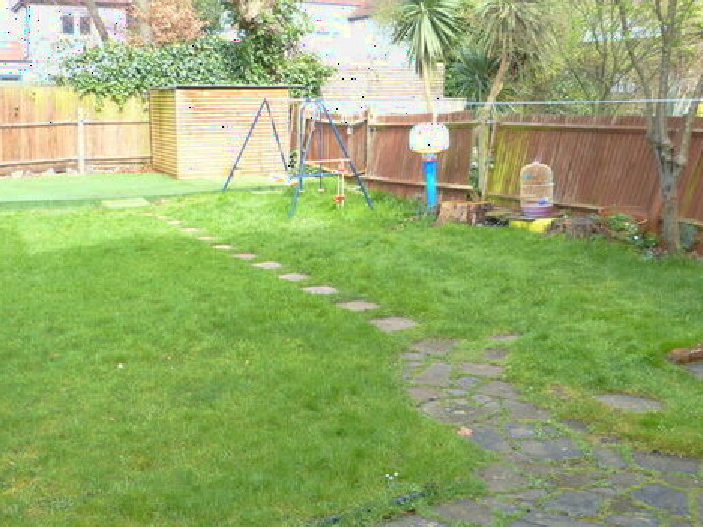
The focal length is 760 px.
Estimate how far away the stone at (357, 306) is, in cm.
640.8
